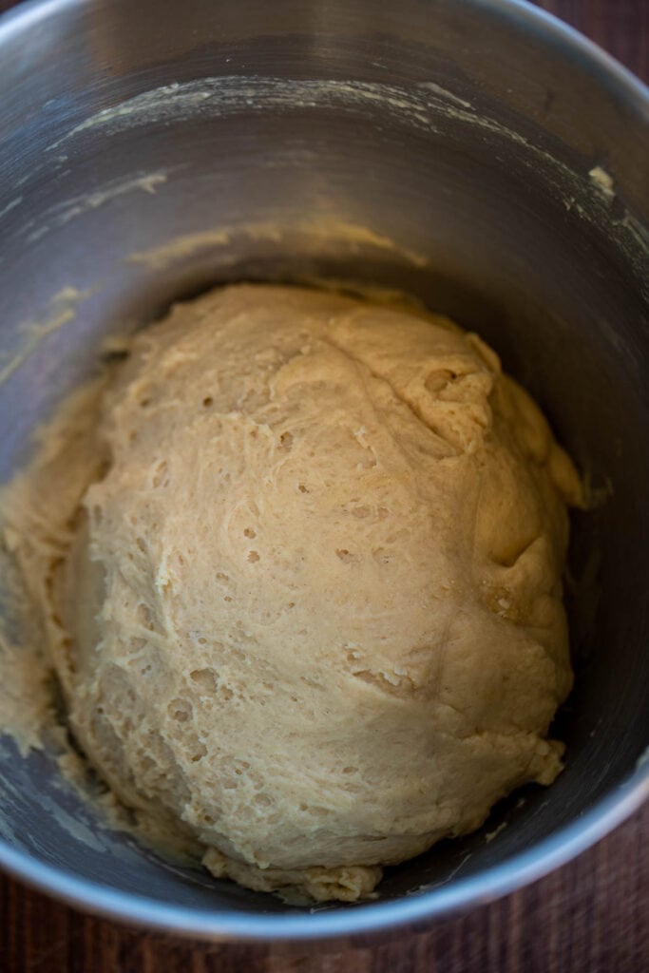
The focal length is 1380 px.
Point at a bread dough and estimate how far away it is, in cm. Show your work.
Pixel: (316, 586)
Edges: (312, 290), (321, 898)
Size in the image = sqrt((321 - 312)**2 + (898 - 290)**2) = 608 px
Real size ~ 17.0 cm
Depth = focal length * real size / size in the image = 1380 * 17.0 / 608 = 38.6 cm
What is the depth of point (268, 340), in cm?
41.0
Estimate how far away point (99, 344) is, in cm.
43.6
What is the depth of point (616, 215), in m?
0.36
